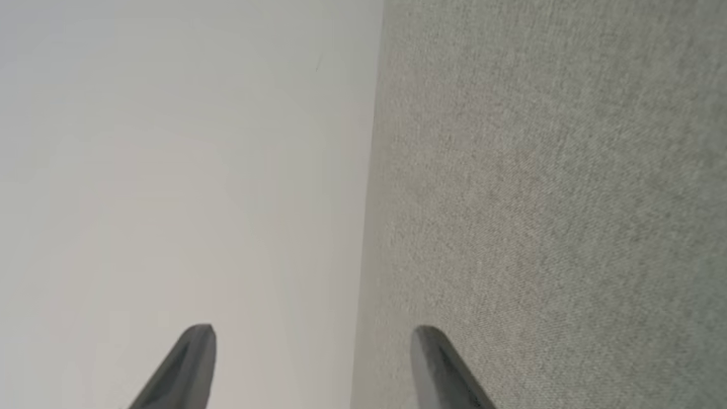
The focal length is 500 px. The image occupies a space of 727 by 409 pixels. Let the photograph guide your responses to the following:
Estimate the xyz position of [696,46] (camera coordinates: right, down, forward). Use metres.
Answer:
(0.073, -0.035, 0.121)

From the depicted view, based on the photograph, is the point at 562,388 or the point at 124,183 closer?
the point at 562,388

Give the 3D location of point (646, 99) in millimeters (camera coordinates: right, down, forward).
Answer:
(69, -25, 134)

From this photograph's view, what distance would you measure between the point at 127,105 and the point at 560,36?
49.3cm

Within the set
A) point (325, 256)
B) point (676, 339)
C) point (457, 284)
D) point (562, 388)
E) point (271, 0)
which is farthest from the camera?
point (325, 256)

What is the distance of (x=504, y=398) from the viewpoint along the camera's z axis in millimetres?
195

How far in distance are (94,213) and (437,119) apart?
1.563 feet

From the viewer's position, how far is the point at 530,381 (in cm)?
18.0

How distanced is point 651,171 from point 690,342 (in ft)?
0.14

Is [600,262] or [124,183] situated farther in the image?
[124,183]

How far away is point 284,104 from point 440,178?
1.253 feet

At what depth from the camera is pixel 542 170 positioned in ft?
0.56

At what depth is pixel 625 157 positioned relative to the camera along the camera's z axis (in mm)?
140

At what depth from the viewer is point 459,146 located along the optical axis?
0.738 feet

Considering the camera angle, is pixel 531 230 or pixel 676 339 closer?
pixel 676 339

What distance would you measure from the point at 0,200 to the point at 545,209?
23.26 inches

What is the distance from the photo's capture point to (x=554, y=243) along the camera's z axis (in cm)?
16.6

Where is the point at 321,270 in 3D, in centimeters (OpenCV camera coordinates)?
(-5.7, 9.1, 67.9)

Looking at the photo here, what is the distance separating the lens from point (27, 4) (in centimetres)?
47.7

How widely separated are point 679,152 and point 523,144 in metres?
0.06

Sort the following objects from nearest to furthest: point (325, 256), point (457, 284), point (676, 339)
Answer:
1. point (676, 339)
2. point (457, 284)
3. point (325, 256)

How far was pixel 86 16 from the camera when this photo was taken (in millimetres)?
498

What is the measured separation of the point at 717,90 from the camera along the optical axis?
11.7 cm
